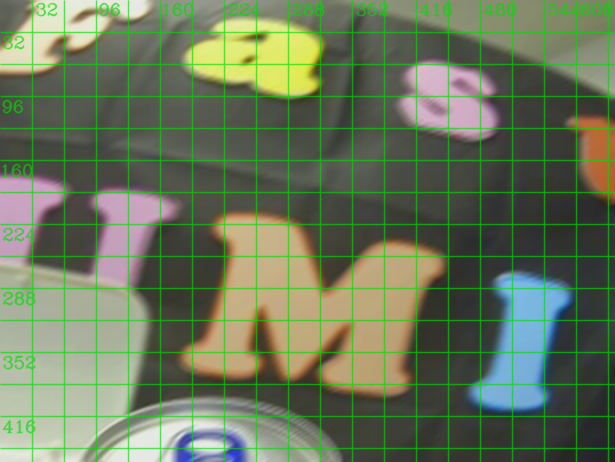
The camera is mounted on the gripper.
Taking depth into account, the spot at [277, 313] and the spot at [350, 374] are 149 mm apart.
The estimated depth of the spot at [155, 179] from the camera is 668 mm.
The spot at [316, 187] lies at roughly 696 mm from the camera.
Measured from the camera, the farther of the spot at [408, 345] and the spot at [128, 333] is the spot at [408, 345].
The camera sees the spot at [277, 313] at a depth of 653 mm.
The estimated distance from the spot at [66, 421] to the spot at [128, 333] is 96 mm.
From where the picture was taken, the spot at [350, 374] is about 653 mm away.
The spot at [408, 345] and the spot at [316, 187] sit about 296 mm from each other.
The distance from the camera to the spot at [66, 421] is 291 mm.
